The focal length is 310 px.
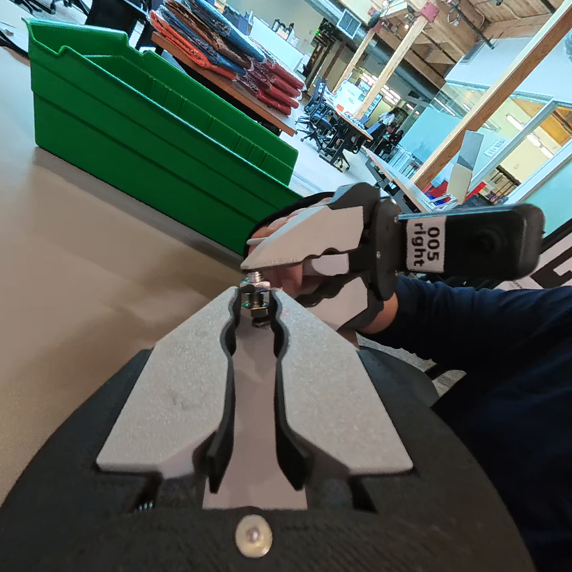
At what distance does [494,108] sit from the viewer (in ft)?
13.130

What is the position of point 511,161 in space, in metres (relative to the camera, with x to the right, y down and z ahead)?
(3.195, -1.721, 5.078)

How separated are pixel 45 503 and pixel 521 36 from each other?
7.418 meters

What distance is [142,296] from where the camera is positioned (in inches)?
9.86

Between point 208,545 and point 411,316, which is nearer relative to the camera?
point 208,545

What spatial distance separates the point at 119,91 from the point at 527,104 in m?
6.378

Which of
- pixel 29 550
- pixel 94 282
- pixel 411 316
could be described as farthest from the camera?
pixel 411 316

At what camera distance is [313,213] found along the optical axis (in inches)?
6.65

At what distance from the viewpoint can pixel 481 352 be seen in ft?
1.404

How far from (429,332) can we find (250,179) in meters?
0.305

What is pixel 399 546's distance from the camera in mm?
46

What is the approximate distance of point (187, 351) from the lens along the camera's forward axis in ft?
0.294

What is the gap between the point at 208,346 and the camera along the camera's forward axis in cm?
9.3

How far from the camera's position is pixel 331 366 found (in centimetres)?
8.8

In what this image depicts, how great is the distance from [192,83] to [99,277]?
1.147 ft

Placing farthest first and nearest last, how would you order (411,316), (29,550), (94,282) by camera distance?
(411,316) → (94,282) → (29,550)

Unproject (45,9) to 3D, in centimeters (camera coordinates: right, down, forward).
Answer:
(-245.9, -276.2, 326.3)

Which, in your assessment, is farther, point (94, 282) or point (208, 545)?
point (94, 282)

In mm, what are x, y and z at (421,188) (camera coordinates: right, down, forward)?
(1758, -1238, 4530)

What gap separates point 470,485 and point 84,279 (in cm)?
26.0

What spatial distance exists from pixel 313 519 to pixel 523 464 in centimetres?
37.8

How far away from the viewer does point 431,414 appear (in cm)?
7.6
